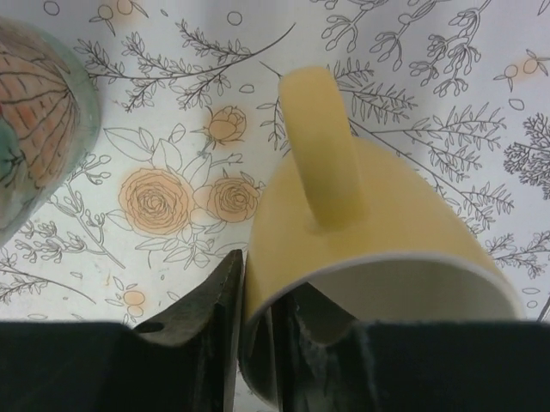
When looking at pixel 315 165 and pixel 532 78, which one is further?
pixel 532 78

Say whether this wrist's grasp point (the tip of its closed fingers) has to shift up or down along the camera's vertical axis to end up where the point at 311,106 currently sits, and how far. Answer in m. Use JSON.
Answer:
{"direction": "up", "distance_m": 0.046}

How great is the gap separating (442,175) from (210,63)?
0.132 metres

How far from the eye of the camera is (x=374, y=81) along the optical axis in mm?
179

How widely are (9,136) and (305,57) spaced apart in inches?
4.89

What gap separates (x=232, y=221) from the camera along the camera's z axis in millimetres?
203

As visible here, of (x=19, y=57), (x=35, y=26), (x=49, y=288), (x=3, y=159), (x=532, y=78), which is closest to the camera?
(x=3, y=159)

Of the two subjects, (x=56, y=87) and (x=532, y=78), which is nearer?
(x=56, y=87)

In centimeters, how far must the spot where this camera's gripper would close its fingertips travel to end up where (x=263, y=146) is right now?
6.3

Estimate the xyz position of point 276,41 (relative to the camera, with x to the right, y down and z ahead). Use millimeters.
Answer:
(0, -74, 168)

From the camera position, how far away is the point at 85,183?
188 millimetres

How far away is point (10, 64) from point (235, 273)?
0.093 m

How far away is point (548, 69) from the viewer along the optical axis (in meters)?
0.182

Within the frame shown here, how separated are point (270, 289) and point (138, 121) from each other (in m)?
0.118

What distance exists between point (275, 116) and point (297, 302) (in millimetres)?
114

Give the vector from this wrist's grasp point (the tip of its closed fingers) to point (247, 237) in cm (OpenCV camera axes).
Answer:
(-0.8, -0.2, 5.9)

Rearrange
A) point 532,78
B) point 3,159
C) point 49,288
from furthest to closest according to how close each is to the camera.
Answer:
1. point 49,288
2. point 532,78
3. point 3,159

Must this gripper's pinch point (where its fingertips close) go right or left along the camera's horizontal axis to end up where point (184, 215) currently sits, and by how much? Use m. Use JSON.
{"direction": "left", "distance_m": 0.041}

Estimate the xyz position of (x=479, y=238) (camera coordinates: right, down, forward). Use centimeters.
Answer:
(11.7, 1.9, 21.9)

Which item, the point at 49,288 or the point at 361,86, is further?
the point at 49,288

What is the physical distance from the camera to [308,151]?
0.097 m

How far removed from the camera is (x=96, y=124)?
0.561ft

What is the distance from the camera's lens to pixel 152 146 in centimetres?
18.3

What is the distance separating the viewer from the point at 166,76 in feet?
0.560

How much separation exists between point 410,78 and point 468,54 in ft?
0.092

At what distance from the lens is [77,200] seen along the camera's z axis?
192 mm

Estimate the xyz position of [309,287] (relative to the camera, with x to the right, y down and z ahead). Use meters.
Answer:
(0.009, 0.022, 0.100)
